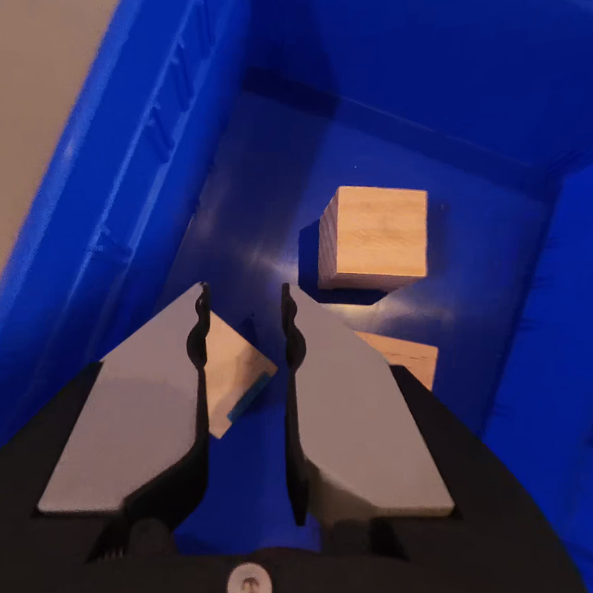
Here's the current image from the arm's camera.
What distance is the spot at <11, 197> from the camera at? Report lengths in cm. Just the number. 19.0
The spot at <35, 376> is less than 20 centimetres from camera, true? Yes
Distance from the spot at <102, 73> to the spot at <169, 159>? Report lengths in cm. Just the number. 5.1
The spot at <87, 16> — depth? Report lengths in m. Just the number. 0.211
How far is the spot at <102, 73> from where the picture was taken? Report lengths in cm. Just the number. 10.3
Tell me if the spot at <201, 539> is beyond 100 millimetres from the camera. Yes
